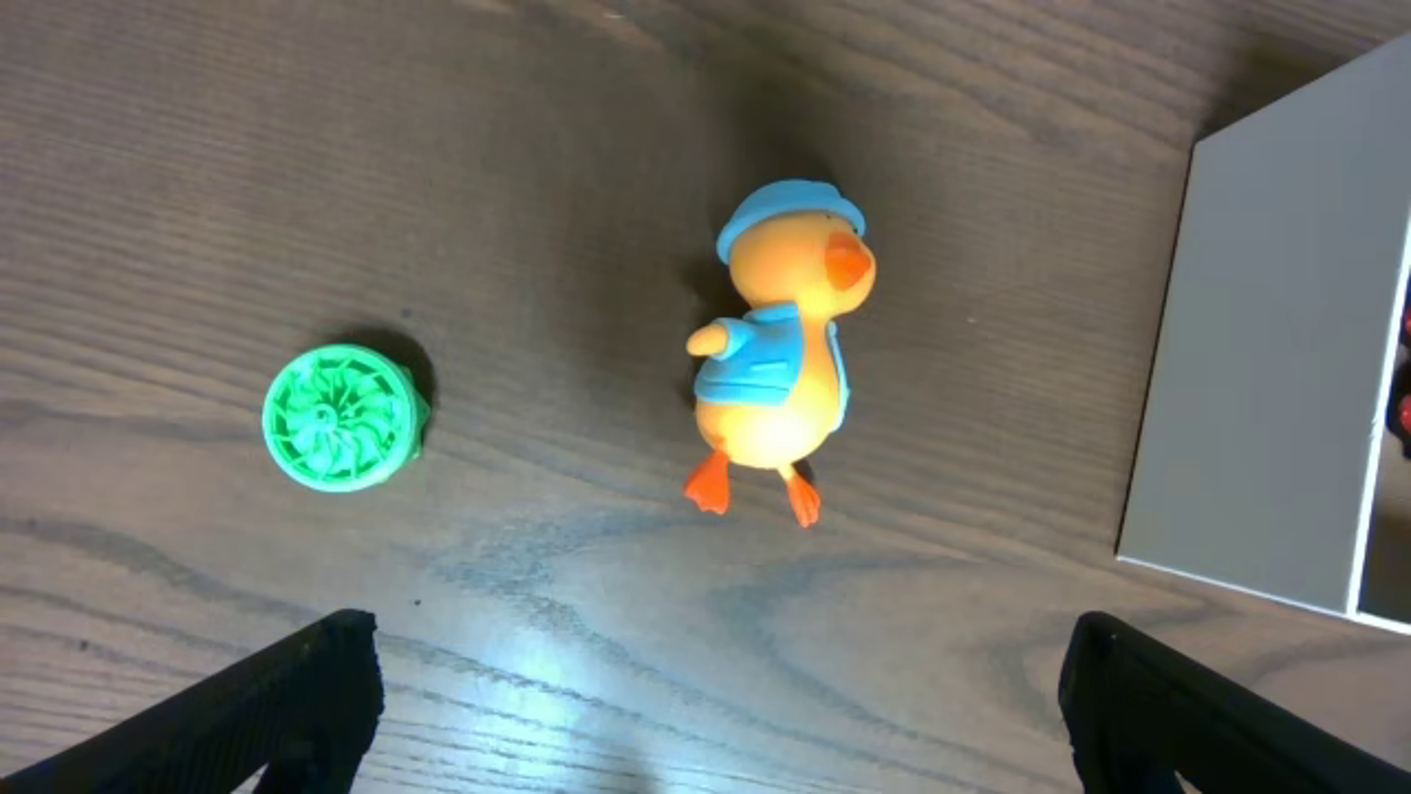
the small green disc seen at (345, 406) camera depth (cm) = 25.0
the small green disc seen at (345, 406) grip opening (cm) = 5.3
